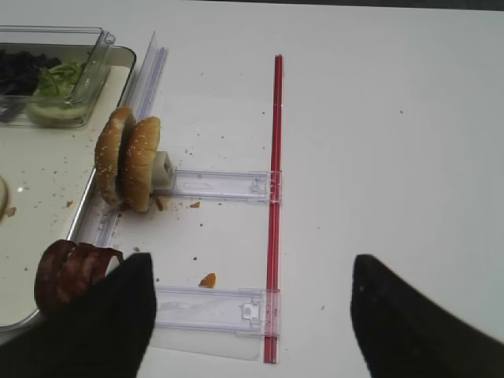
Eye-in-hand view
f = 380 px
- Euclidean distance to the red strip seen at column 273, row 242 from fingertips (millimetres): 257
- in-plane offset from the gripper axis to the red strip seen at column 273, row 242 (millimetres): right: 21 / down: 122
